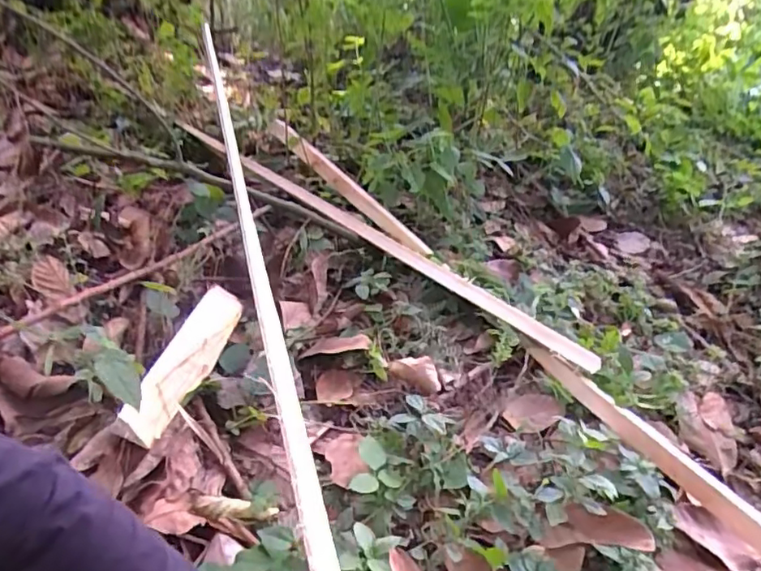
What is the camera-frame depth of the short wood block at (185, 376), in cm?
81.3
